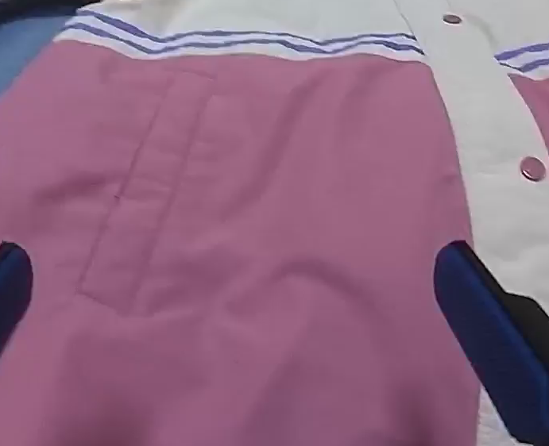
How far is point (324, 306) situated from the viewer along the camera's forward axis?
19.6 centimetres

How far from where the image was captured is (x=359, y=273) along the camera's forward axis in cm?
20.3

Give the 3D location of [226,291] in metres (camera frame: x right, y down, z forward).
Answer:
(-0.019, 0.028, 0.199)

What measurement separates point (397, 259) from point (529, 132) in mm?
117

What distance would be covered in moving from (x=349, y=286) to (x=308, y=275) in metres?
0.02

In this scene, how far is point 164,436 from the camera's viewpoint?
0.17 metres

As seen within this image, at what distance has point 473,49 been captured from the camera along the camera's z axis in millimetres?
302

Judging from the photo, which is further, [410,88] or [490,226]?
[410,88]

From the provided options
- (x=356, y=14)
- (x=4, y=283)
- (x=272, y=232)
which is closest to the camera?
(x=4, y=283)

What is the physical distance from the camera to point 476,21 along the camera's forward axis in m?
0.34

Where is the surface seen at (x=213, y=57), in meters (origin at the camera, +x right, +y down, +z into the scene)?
(-0.036, -0.096, 0.273)

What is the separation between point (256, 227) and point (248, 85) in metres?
0.09

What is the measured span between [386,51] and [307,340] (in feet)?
0.62

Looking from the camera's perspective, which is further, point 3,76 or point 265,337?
point 3,76

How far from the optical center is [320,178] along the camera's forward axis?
224 millimetres

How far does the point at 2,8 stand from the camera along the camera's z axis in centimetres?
33.7

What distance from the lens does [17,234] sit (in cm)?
19.5

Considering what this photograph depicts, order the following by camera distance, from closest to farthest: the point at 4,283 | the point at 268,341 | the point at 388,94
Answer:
the point at 4,283
the point at 268,341
the point at 388,94

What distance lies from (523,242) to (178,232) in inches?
6.31

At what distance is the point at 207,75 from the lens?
26.0 centimetres

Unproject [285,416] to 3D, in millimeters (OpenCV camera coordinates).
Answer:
(5, 74, 175)

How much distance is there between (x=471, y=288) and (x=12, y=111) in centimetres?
23.4

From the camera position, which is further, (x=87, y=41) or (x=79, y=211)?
(x=87, y=41)
